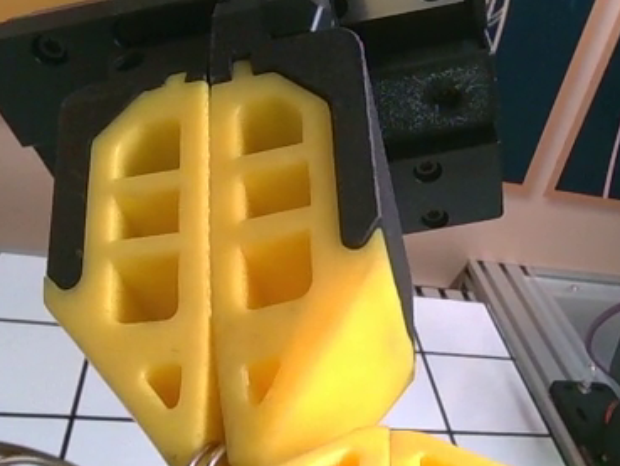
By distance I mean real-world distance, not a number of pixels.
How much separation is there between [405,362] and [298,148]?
37mm

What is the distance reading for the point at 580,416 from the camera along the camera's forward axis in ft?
1.950

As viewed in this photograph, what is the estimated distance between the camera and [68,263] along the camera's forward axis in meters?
0.102

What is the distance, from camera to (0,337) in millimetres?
558

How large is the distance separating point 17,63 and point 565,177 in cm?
73.4

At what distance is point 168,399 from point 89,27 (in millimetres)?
73

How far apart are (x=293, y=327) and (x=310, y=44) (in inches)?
1.87

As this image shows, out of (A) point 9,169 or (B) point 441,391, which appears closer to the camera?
(B) point 441,391

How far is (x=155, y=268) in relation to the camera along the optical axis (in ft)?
0.331

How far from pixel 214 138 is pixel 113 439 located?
1.441ft

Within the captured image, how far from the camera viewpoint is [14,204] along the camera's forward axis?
0.714 meters

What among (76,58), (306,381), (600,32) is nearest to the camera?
(306,381)

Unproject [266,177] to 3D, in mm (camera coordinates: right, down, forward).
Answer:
(-6, -8, 102)

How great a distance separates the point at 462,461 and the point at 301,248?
0.037 m

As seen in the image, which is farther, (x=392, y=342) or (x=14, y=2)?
(x=14, y=2)

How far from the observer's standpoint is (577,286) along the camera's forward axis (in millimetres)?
810

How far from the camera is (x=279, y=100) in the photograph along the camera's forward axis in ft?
0.350

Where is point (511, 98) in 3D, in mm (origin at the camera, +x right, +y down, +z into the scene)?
(221, -147, 709)

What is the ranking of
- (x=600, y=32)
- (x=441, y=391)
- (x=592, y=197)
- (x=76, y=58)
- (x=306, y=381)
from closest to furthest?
(x=306, y=381) → (x=76, y=58) → (x=441, y=391) → (x=600, y=32) → (x=592, y=197)

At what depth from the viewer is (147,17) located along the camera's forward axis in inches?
4.93

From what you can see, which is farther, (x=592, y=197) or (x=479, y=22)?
(x=592, y=197)

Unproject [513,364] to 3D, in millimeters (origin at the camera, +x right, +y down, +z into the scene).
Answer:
(207, 133, 661)

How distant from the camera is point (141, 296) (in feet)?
0.340
